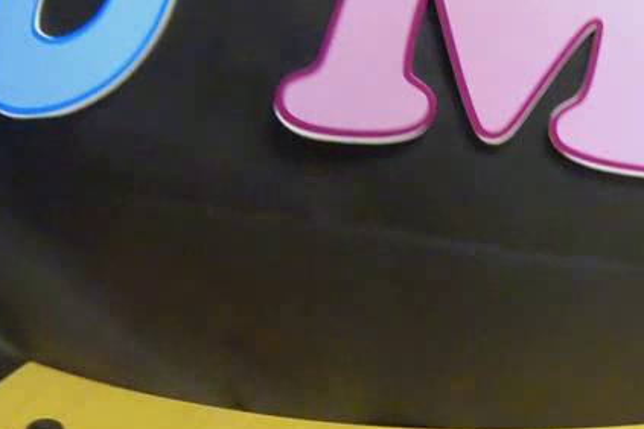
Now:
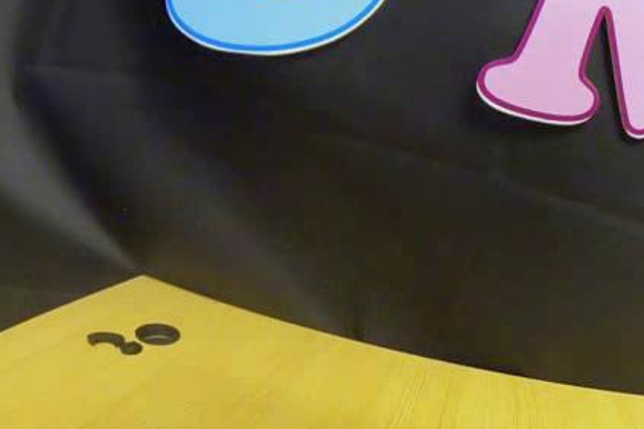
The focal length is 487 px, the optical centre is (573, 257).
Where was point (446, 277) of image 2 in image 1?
[305, 339]
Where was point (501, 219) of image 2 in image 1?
[347, 266]
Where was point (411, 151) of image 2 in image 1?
[227, 200]
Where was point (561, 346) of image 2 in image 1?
[456, 396]
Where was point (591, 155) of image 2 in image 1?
[439, 174]
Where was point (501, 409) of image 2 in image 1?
out of view
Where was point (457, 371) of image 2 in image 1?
out of view
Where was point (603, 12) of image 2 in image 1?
out of view
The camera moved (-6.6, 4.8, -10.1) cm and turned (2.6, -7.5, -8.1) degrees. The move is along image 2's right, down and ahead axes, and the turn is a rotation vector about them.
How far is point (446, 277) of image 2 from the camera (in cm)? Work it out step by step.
Match in image 1: (305, 339)
Lens distortion: too large to triangulate
Depth by eye ≈ 53.0 cm
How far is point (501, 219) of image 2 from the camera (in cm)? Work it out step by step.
Match in image 1: (347, 266)
Lens distortion: too large to triangulate
Depth by eye ≈ 51.0 cm
